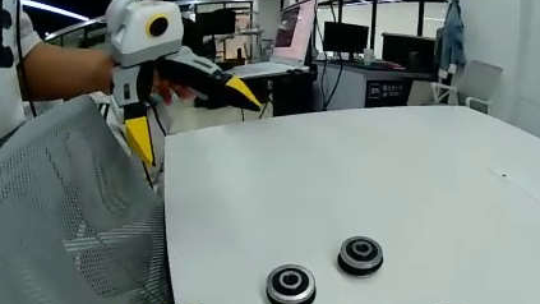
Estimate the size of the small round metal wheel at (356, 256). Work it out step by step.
Actual size ≈ 4.2 cm
Opposite edges: (338, 256), (382, 256)
Apparent size = 382 - 338 = 44 px
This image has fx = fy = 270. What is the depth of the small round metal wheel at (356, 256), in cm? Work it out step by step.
Distance = focal length · actual size / apparent size = 270 · 4.2 / 44 = 25.8 cm
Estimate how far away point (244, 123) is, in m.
0.659
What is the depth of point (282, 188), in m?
0.388
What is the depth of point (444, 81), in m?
2.188
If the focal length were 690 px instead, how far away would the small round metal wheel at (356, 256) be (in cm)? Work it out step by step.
Distance = focal length · actual size / apparent size = 690 · 4.2 / 44 = 65.9 cm
